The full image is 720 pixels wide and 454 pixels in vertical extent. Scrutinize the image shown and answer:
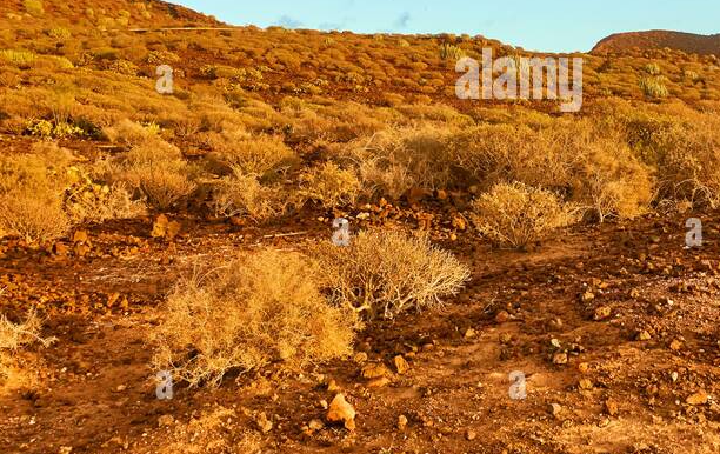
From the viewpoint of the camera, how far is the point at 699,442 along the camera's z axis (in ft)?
12.4

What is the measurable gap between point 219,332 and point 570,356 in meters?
2.30

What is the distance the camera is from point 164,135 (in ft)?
52.5

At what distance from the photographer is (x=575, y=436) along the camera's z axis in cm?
405

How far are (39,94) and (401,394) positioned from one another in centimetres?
1657

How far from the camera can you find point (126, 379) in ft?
18.5

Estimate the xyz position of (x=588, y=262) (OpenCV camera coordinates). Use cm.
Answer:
(214, 35, 707)

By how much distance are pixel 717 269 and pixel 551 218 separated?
7.21ft

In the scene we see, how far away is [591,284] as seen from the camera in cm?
637

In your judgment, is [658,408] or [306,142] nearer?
[658,408]

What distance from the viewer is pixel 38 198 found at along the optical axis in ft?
30.5

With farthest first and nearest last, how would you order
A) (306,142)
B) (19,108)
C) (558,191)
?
(19,108)
(306,142)
(558,191)

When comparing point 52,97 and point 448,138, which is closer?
point 448,138

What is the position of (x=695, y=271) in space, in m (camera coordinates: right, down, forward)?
(2.87, 0.41, 6.31)

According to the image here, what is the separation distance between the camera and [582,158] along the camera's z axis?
9.19 metres

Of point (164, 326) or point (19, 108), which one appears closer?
point (164, 326)

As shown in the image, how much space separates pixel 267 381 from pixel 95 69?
2427 centimetres

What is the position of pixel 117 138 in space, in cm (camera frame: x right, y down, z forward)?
(-439, -171, 1546)

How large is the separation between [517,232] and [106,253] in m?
4.25

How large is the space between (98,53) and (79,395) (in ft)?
90.8

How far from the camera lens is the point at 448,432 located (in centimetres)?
428

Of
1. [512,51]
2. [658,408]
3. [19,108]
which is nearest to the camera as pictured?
[658,408]

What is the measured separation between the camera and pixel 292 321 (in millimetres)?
5502
